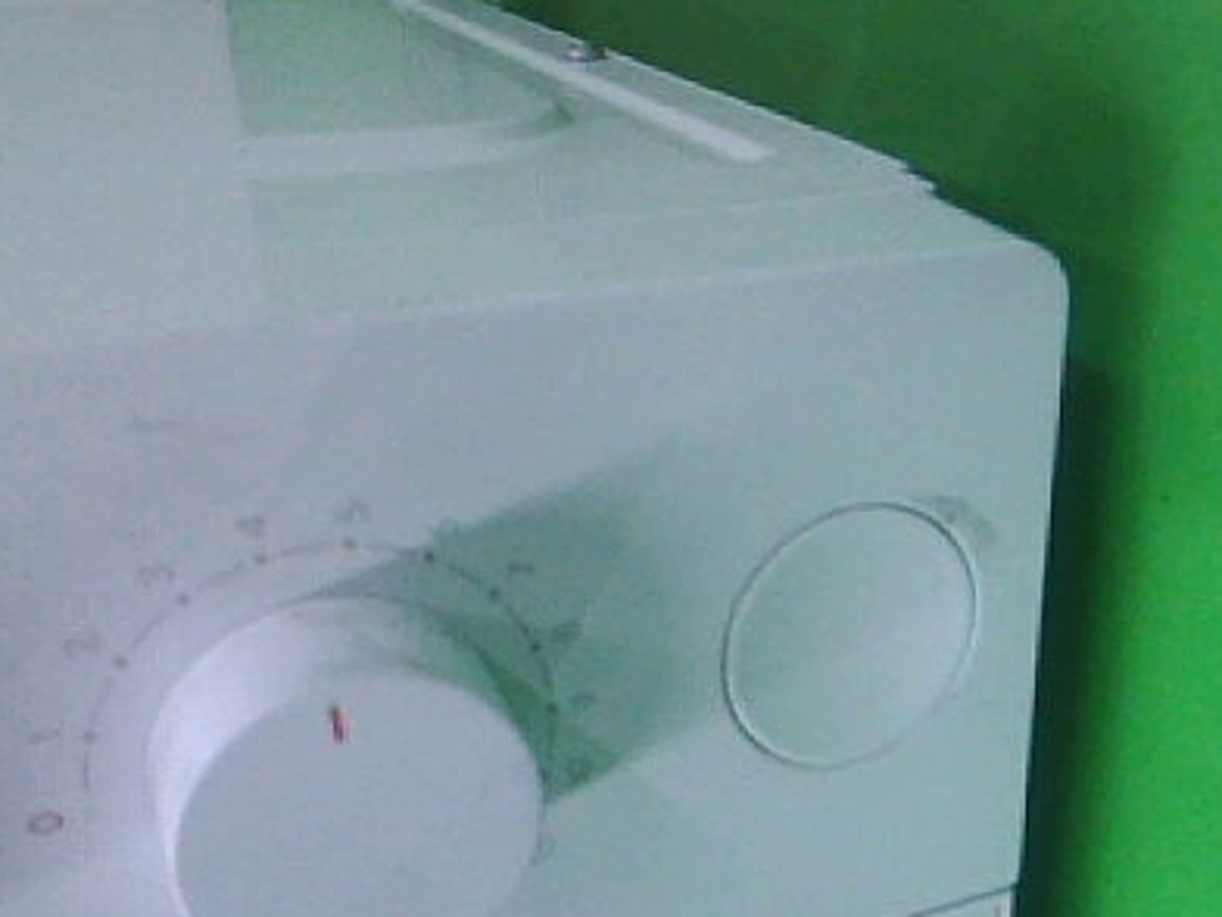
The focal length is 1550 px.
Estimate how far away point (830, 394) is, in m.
0.171
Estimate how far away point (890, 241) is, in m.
0.180
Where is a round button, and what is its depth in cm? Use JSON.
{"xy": [858, 612], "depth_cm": 18.5}
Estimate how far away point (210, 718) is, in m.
0.147
